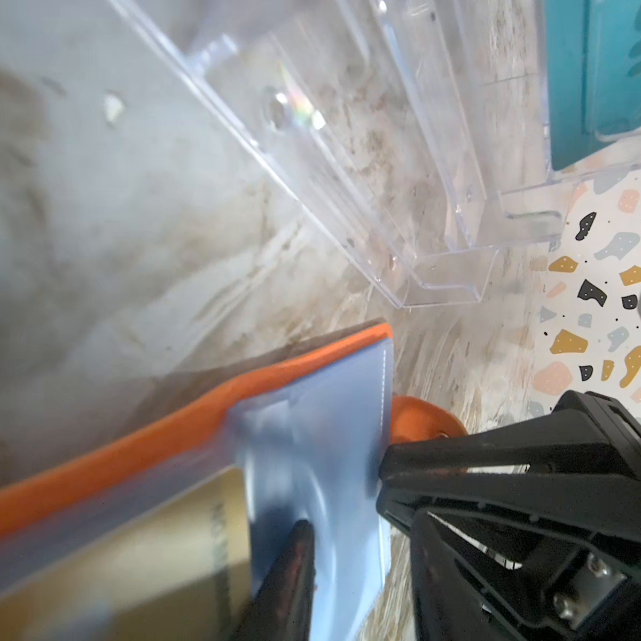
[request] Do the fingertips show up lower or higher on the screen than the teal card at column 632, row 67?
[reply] lower
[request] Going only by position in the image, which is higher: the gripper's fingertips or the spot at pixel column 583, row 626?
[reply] the gripper's fingertips
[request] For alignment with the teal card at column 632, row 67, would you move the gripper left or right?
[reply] right
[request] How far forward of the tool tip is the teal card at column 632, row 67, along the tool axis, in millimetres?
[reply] 56 mm
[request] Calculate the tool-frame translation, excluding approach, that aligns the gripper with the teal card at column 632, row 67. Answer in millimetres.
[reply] right: 75 mm and up: 105 mm
